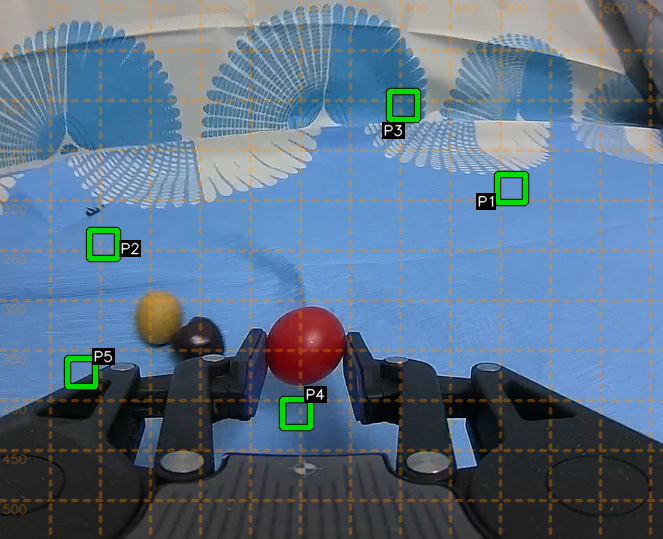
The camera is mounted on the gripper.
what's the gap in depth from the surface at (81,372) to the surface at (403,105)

0.29 meters.

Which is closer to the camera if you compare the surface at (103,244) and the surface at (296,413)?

The surface at (296,413).

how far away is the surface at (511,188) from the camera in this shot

0.36 meters.

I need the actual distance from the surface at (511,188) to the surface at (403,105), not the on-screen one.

0.19 meters.

